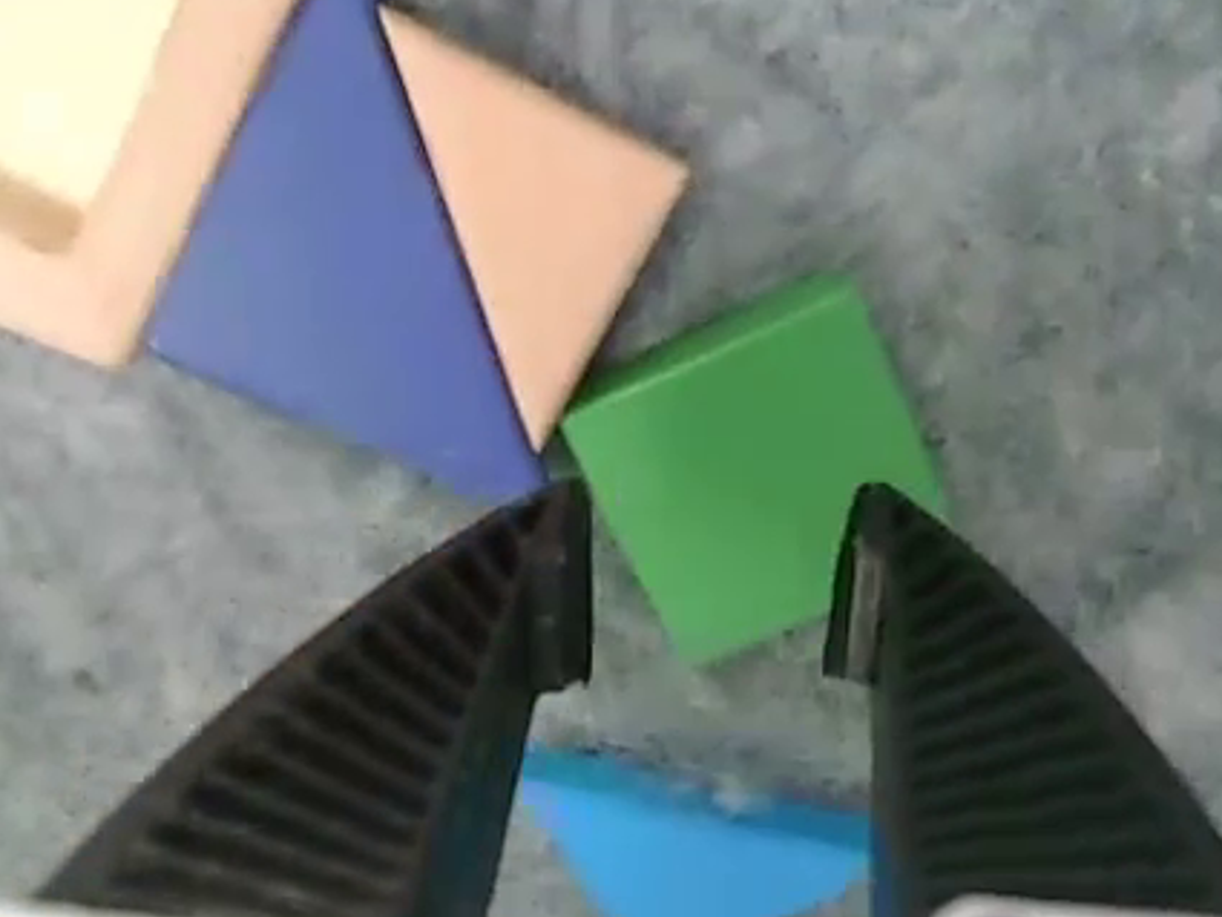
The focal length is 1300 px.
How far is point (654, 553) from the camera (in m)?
0.15
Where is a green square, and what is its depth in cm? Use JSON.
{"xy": [751, 455], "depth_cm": 14.5}
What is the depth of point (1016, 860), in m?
0.08
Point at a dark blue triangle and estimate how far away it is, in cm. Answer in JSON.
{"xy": [340, 248], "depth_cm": 13.5}
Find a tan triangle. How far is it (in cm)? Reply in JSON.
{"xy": [536, 219], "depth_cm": 13.6}
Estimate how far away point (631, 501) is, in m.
0.14
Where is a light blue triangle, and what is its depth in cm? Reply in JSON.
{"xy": [682, 855], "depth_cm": 15.7}
